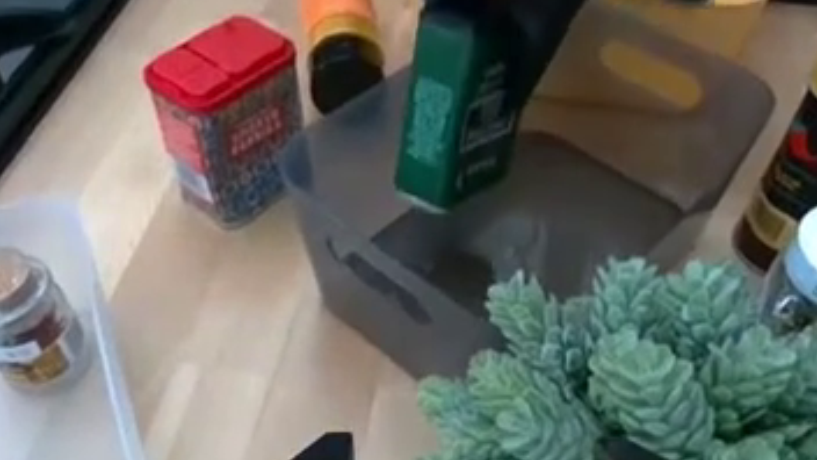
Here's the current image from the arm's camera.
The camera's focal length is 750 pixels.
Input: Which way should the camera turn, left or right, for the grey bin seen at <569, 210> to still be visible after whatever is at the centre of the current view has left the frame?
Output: right
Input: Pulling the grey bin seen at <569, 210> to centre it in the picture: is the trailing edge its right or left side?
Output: right
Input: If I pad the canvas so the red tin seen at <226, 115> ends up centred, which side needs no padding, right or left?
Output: right
